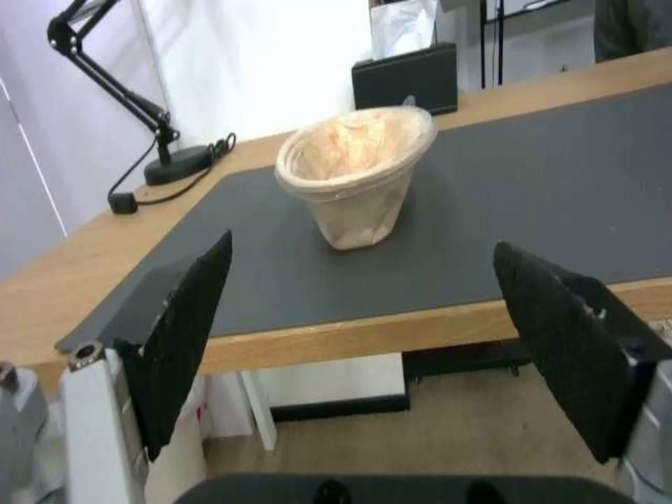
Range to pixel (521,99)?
0.602 metres.
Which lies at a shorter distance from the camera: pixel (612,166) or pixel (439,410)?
Pixel (612,166).
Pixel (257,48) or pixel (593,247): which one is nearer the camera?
Pixel (593,247).
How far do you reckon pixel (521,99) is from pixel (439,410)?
0.778 metres.
